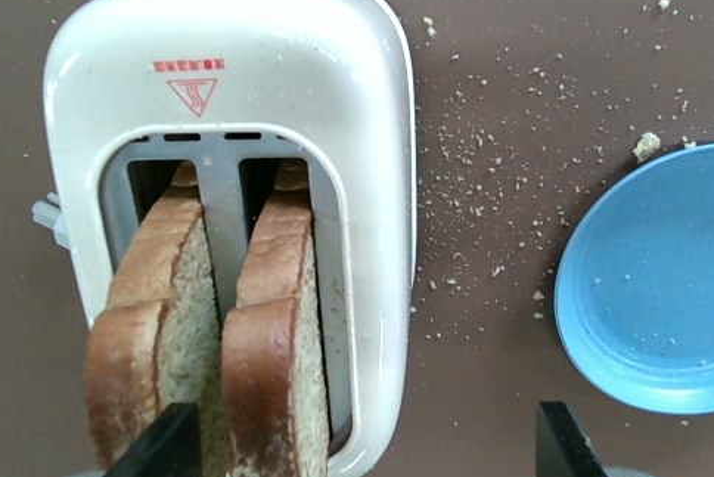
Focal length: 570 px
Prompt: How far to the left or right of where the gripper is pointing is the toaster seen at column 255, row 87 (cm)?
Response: It's 4 cm to the left.

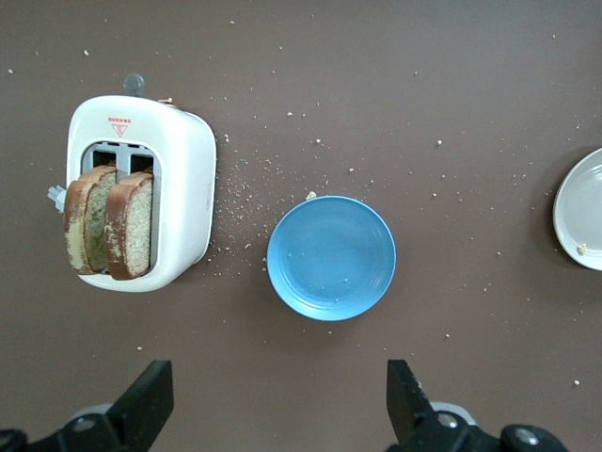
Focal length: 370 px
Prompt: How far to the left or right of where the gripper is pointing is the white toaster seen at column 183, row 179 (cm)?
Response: It's 13 cm to the left.

